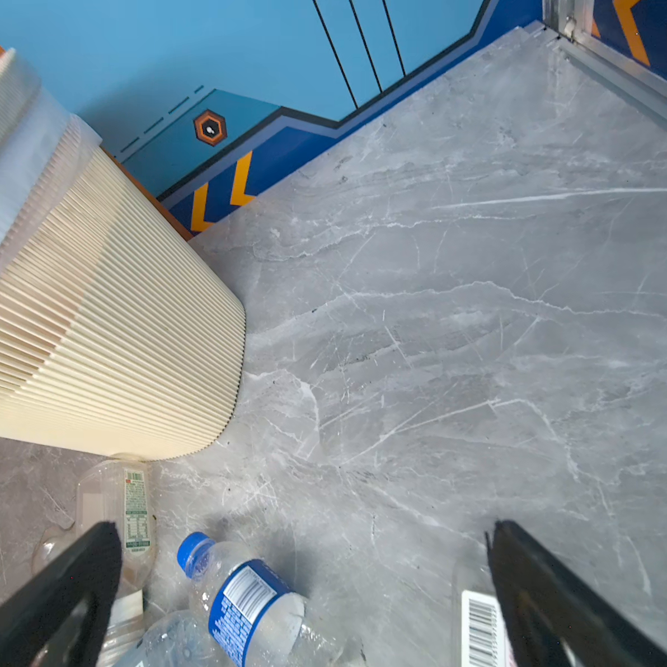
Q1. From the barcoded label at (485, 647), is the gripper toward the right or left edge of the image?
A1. left

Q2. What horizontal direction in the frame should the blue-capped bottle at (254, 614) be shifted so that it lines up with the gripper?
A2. right

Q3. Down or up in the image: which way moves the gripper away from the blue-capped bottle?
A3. up

